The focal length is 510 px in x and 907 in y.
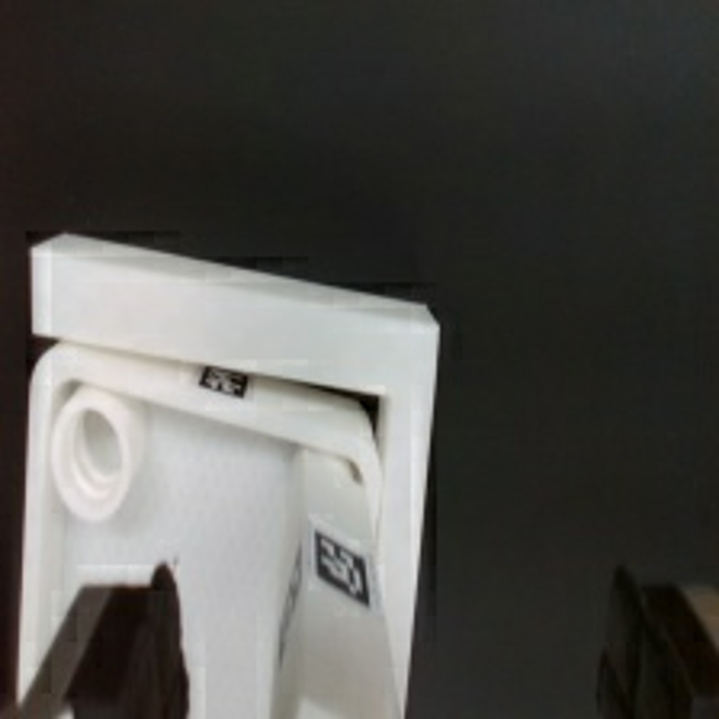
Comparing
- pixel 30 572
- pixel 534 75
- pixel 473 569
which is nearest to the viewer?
pixel 30 572

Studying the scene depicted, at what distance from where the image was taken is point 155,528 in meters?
0.253

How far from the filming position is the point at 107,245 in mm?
228

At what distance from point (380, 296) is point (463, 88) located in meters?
0.069

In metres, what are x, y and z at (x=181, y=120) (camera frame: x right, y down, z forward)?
(-0.084, -0.060, 0.232)

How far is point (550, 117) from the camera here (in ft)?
0.825

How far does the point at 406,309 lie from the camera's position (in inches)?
9.60

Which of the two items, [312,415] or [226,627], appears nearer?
[312,415]

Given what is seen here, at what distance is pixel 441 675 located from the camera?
0.937 feet

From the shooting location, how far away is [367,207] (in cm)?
24.7

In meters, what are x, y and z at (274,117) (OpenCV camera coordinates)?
(-0.042, -0.062, 0.237)

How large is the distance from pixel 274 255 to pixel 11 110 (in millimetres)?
119

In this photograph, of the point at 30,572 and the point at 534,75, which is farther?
the point at 534,75

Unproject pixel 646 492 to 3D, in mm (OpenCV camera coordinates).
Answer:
(158, 44, 285)

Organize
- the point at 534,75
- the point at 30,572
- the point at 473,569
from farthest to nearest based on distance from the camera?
the point at 473,569
the point at 534,75
the point at 30,572

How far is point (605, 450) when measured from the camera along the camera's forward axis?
0.279 meters

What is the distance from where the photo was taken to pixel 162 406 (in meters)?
0.244

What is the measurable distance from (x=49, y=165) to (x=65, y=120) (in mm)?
14

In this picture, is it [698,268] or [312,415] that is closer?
[312,415]

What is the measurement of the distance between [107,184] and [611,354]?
10.07 inches

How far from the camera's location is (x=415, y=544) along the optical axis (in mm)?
242

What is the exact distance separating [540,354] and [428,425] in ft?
0.238

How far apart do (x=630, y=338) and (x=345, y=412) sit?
0.156 meters
